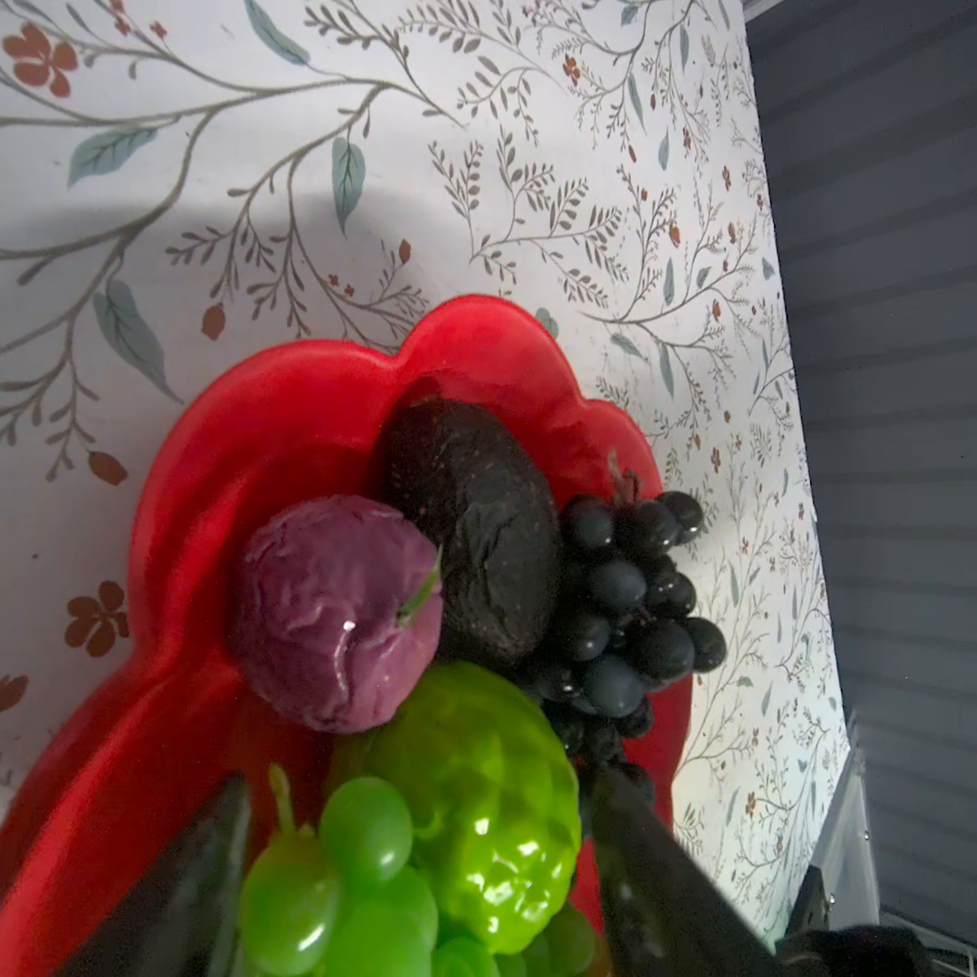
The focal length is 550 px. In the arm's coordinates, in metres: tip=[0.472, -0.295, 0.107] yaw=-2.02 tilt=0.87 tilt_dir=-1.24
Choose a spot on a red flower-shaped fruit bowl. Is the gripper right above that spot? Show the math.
Red flower-shaped fruit bowl: pixel (273, 442)
Spot straight below the gripper: (226, 707)
Gap right in the picture ≈ -0.001 m
Gap up in the picture ≈ 0.066 m
Picture right, in the arm's axes = (cos(yaw), sin(yaw)) = (cos(-2.02), sin(-2.02)) = (-0.434, -0.901)
Picture up, in the arm's axes = (-sin(yaw), cos(yaw)) = (0.901, -0.434)
Move = gap right * picture right + gap up * picture up = -0.001 * (-0.434, -0.901) + 0.066 * (0.901, -0.434) = (0.060, -0.028) m
Goal = tip + move = (0.472, -0.295) + (0.060, -0.028) = (0.532, -0.323) m
Distance to move = sqrt(0.060^2 + (-0.028)^2) = 0.066 m
Lined up (within 0.02 m)? 0.066 >= 0.02, so no
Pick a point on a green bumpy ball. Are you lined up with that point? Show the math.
Green bumpy ball: pixel (468, 751)
Spot straight below the gripper: (226, 707)
Gap right in the picture ≈ 0.048 m
Gap up in the picture ≈ -0.009 m
Picture right, in the arm's axes = (cos(yaw), sin(yaw)) = (cos(-2.02), sin(-2.02)) = (-0.434, -0.901)
Picture up, in the arm's axes = (-sin(yaw), cos(yaw)) = (0.901, -0.434)
Move = gap right * picture right + gap up * picture up = 0.048 * (-0.434, -0.901) + (-0.009) * (0.901, -0.434) = (-0.029, -0.039) m
Goal = tip + move = (0.472, -0.295) + (-0.029, -0.039) = (0.443, -0.334) m
Distance to move = sqrt((-0.029)^2 + (-0.039)^2) = 0.049 m
Lined up (within 0.02 m)? 0.049 >= 0.02, so no
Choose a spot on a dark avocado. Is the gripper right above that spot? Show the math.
Dark avocado: pixel (462, 479)
Spot straight below the gripper: (226, 707)
Gap right in the picture ≈ 0.053 m
Gap up in the picture ≈ 0.060 m
Picture right, in the arm's axes = (cos(yaw), sin(yaw)) = (cos(-2.02), sin(-2.02)) = (-0.434, -0.901)
Picture up, in the arm's axes = (-sin(yaw), cos(yaw)) = (0.901, -0.434)
Move = gap right * picture right + gap up * picture up = 0.053 * (-0.434, -0.901) + 0.060 * (0.901, -0.434) = (0.031, -0.074) m
Goal = tip + move = (0.472, -0.295) + (0.031, -0.074) = (0.503, -0.369) m
Distance to move = sqrt(0.031^2 + (-0.074)^2) = 0.080 m
Lined up (within 0.02 m)? 0.080 >= 0.02, so no
